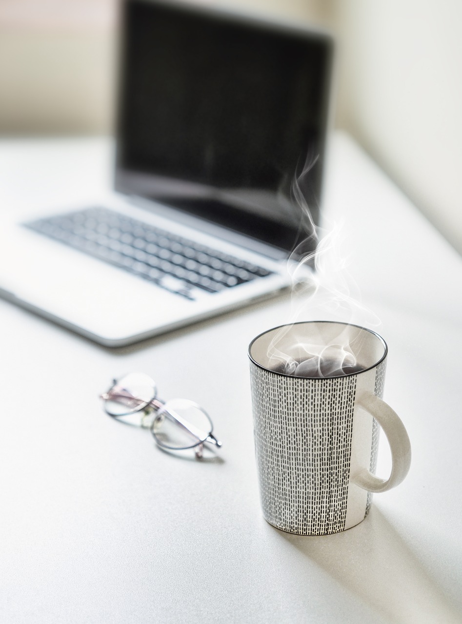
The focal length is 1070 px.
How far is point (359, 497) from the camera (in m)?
0.680
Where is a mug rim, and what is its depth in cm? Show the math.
Position in the image: (319, 378)
Opposite edges: (248, 352), (388, 349)
Size in the image = sqrt((388 - 248)^2 + (352 - 349)^2) = 140 px
Real size ≈ 8.4 cm
Distance from the camera = focal length * real size / size in the image = 1070 * 8.4 / 140 = 64.2 cm
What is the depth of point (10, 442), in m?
0.782
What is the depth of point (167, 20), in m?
1.251
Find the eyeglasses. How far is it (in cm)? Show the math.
Position in the image: (160, 414)
Opposite edges: (110, 387), (219, 446)
Size in the image = sqrt((219 - 110)^2 + (446 - 387)^2) = 124 px
Real size ≈ 9.3 cm
Distance from the camera = focal length * real size / size in the image = 1070 * 9.3 / 124 = 80.2 cm
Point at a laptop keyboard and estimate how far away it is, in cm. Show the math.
Position in the image: (149, 252)
Opposite edges: (25, 224), (268, 274)
Size in the image = sqrt((268 - 25)^2 + (274 - 224)^2) = 248 px
Real size ≈ 25.4 cm
Distance from the camera = focal length * real size / size in the image = 1070 * 25.4 / 248 = 109.6 cm
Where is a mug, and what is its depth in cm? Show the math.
Position in the image: (321, 427)
Opposite edges: (318, 322), (325, 534)
Size in the image = sqrt((325 - 318)^2 + (534 - 322)^2) = 212 px
Real size ≈ 13.1 cm
Distance from the camera = focal length * real size / size in the image = 1070 * 13.1 / 212 = 66.1 cm
